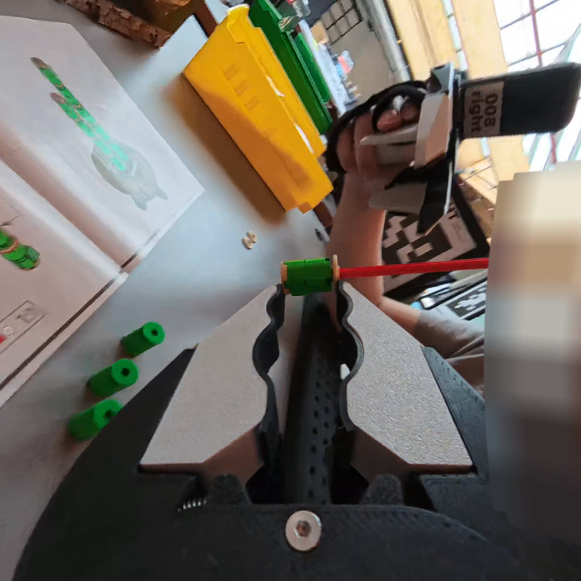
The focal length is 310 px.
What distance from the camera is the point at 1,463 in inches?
5.52

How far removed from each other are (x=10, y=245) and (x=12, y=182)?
0.044 m

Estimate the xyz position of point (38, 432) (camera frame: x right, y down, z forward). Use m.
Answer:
(-0.121, 0.070, 0.156)

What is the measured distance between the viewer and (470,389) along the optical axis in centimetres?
7.4

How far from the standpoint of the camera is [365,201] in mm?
388

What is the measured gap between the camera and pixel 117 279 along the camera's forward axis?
22.2 cm

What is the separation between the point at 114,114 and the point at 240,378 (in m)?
0.333

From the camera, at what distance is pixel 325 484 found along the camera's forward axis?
295 millimetres

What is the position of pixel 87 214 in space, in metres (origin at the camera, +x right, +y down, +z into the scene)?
(-0.141, -0.051, 0.237)

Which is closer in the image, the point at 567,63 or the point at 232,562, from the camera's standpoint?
the point at 232,562

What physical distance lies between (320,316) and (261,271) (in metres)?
0.128

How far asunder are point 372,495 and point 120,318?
213 millimetres

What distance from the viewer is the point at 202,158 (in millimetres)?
431

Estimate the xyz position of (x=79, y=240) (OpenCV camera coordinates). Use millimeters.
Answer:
(-134, -30, 216)

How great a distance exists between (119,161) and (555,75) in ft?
1.152

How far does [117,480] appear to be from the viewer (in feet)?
0.200

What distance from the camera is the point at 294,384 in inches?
14.47

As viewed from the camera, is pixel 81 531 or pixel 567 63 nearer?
pixel 81 531

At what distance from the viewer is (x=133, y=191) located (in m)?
0.292
